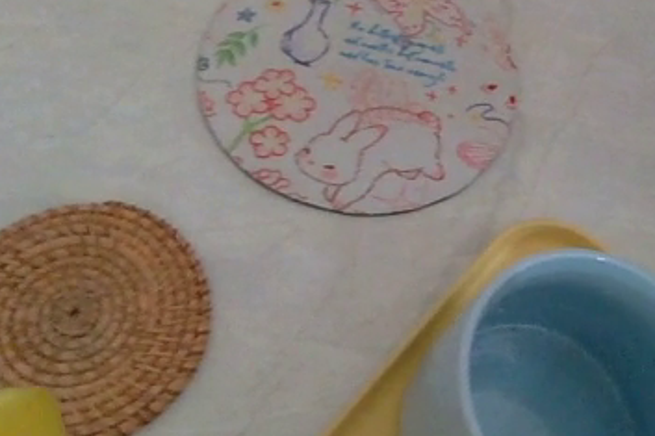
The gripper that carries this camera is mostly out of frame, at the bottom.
- fingertips—the wicker coaster located at (x=84, y=299) distance?
A: 0.553 m
B: 0.251 m
- B: 0.251 m
- fingertips—the round floral coaster located at (x=355, y=89) distance?
A: 0.305 m
B: 0.121 m
C: 0.192 m
- A: 0.305 m
- fingertips—the blue cup distance?
A: 0.062 m
B: 0.230 m
C: 0.443 m
D: 0.119 m
- B: 0.230 m
